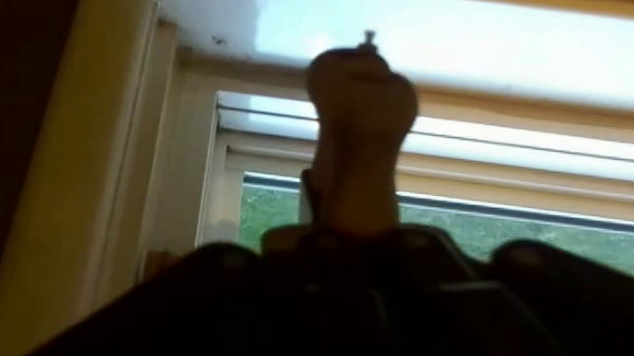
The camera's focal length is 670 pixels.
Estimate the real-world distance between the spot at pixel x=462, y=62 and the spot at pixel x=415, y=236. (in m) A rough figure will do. 0.32 m
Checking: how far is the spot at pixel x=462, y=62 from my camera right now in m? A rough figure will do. 0.43 m
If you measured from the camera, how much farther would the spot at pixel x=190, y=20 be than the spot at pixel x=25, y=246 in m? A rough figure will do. 0.11 m
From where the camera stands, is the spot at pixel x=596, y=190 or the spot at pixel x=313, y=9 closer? The spot at pixel x=313, y=9
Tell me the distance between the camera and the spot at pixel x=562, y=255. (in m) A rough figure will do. 0.13 m
